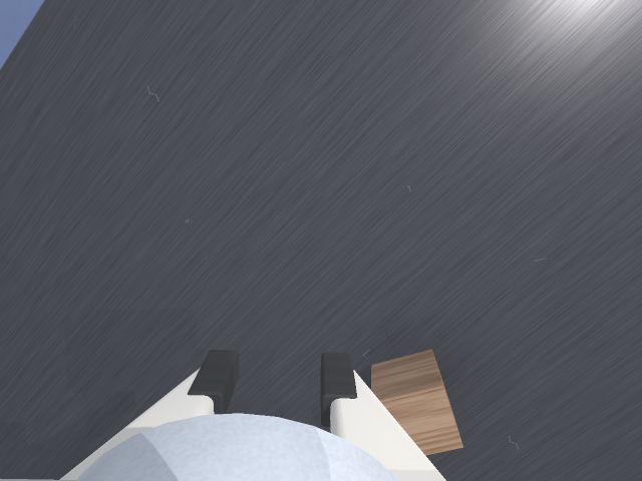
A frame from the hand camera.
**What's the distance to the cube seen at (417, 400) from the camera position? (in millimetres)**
175 mm

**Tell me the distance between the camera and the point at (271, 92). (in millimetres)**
186 mm

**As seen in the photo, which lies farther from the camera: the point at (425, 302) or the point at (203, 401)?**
The point at (425, 302)

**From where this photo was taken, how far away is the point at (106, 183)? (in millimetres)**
206 mm

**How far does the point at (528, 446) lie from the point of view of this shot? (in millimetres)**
207 mm

